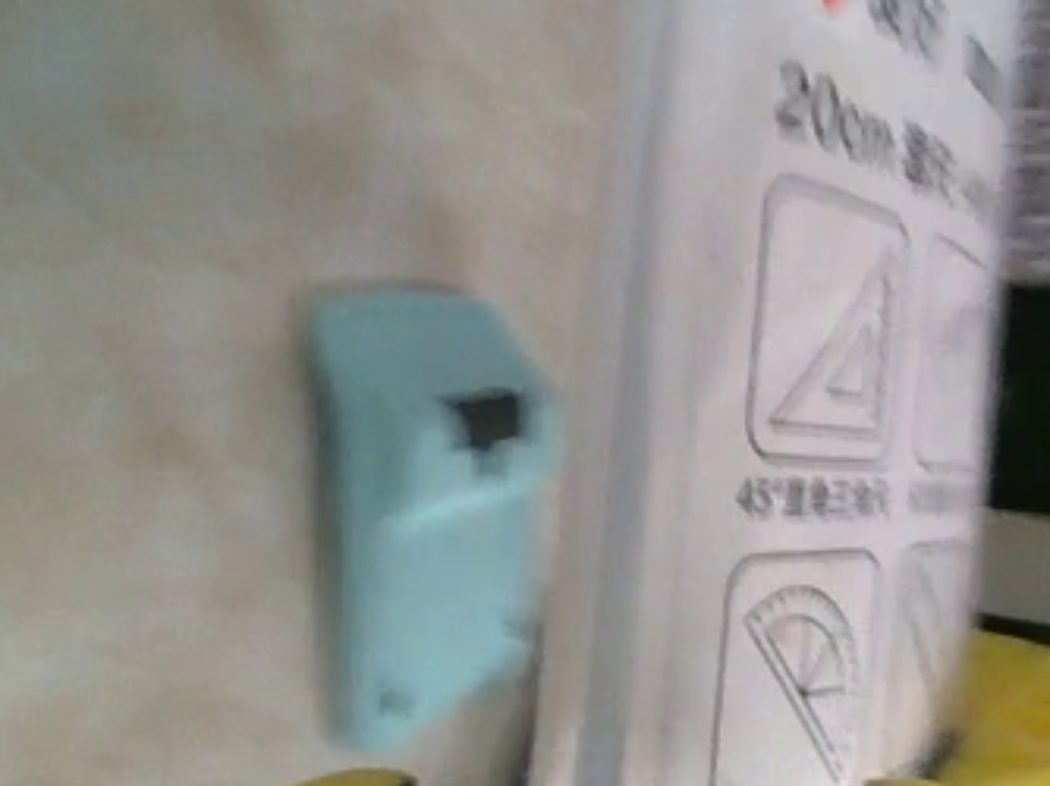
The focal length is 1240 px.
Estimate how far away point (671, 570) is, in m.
0.098
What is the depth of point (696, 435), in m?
0.100
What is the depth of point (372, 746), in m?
0.395
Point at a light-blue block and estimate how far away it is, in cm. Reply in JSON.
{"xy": [422, 517], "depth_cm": 39.8}
